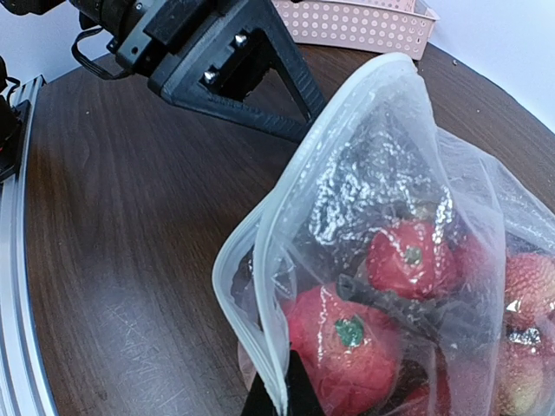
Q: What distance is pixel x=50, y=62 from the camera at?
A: 0.422 m.
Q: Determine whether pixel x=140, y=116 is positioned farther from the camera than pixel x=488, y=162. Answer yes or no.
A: Yes.
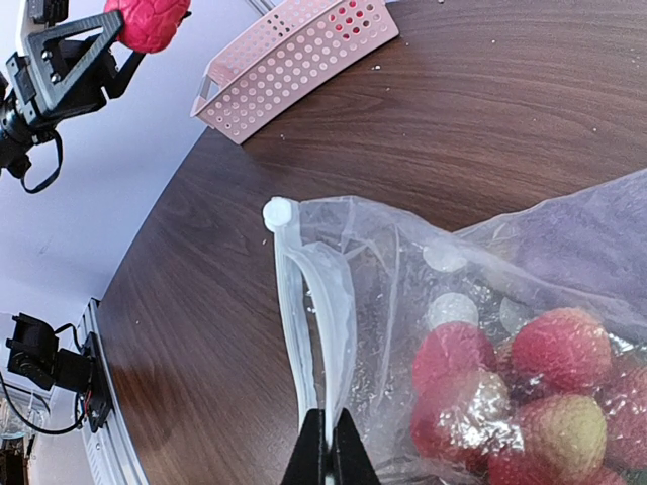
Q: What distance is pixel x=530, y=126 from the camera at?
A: 0.212 m.
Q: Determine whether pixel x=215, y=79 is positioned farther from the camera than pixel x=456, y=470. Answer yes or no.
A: Yes.
